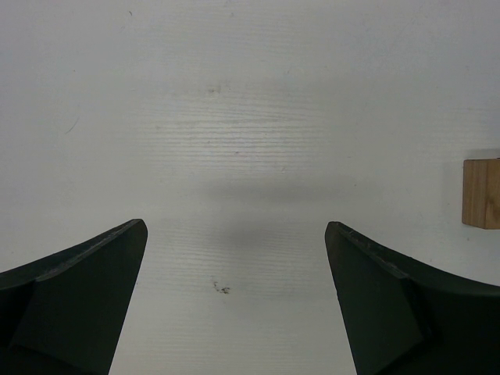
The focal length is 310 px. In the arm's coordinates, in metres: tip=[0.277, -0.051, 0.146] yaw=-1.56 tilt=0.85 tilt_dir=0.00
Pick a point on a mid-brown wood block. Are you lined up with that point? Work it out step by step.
Mid-brown wood block: pixel (481, 173)
Where the gripper would land if lowered straight down: (240, 206)
Error right in the image ~ 0.202 m
Error up in the image ~ 0.030 m
Image right, in the arm's axes = (cos(yaw), sin(yaw)) = (cos(-1.56), sin(-1.56)) = (0.011, -1.000)
Image up, in the arm's axes = (-sin(yaw), cos(yaw)) = (1.000, 0.011)
Move = error right * image right + error up * image up = 0.202 * (0.011, -1.000) + 0.030 * (1.000, 0.011) = (0.032, -0.202) m
New position = tip + move = (0.277, -0.051) + (0.032, -0.202) = (0.309, -0.253) m
Distance to move = sqrt(0.032**2 + (-0.202)**2) = 0.205 m
Lined up (within 0.02 m)? 0.205 >= 0.02, so no
